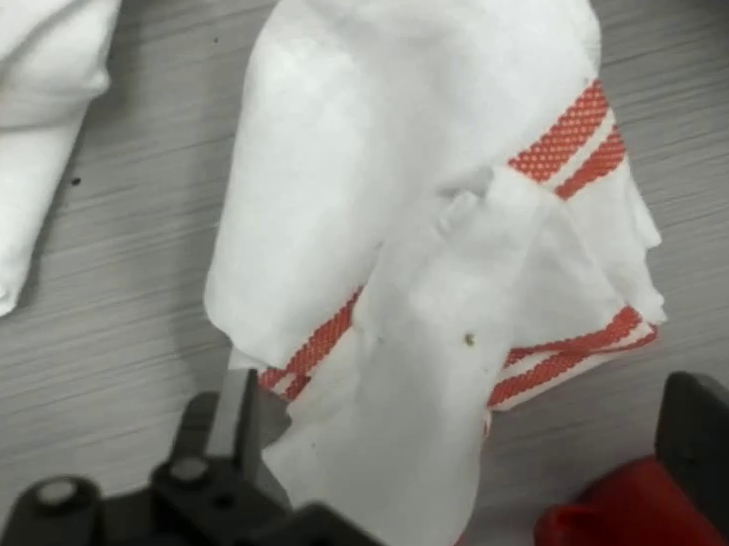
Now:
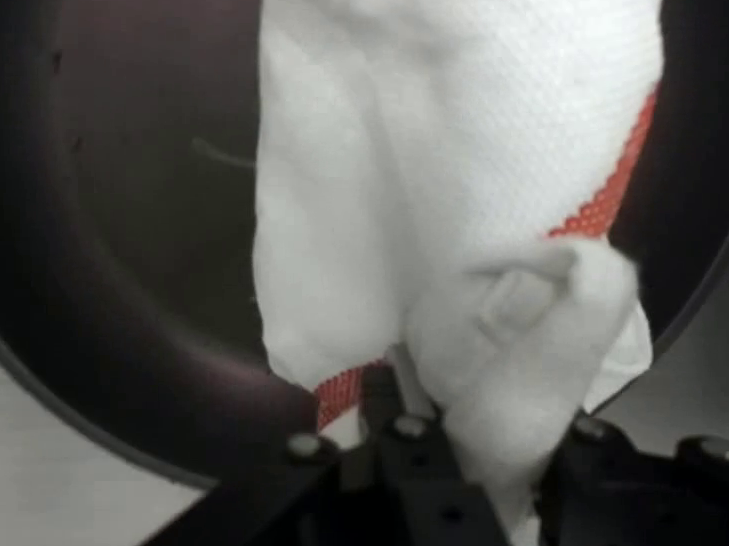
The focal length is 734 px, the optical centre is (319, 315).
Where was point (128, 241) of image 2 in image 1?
out of view
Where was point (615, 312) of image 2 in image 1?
moved
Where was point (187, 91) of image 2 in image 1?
out of view
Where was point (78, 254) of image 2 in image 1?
out of view
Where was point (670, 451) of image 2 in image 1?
out of view
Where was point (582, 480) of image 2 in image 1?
on the gripper
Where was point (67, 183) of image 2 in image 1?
out of view
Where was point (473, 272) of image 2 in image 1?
moved
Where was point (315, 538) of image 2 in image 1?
on the gripper
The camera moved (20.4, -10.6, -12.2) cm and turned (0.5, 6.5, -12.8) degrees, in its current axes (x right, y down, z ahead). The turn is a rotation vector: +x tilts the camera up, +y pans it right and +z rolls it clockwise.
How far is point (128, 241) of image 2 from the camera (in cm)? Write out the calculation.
Same point in image 1: out of view, so can't triangulate
Depth ≈ 31.2 cm
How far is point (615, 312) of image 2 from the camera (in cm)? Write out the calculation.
Same point in image 1: it moved, so can't triangulate
Depth ≈ 12.6 cm
